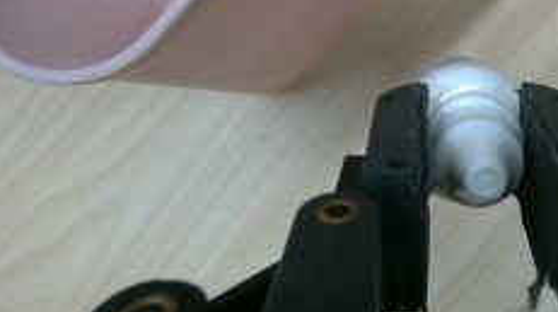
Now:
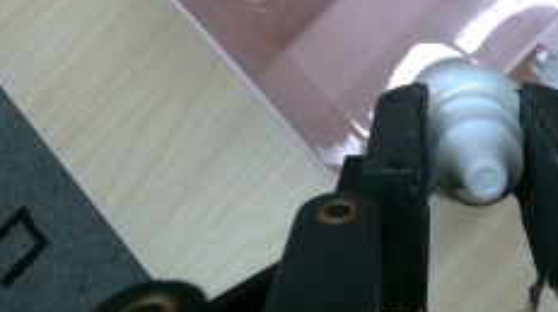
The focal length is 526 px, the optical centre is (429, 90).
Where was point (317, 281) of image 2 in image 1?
on the gripper
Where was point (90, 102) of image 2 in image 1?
out of view
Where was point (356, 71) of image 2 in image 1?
out of view
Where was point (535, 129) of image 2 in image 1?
on the gripper
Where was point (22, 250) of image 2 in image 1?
out of view
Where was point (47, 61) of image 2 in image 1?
out of view
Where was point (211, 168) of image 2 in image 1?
out of view
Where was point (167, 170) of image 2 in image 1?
out of view
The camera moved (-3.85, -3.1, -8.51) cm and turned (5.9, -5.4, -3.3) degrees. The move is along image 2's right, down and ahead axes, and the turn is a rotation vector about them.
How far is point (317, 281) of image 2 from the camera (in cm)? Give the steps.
In image 1: it moves with the camera, so can't triangulate
Depth by eye ≈ 5.6 cm
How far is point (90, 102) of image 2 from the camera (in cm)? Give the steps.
In image 1: out of view, so can't triangulate
Depth by eye ≈ 35.3 cm
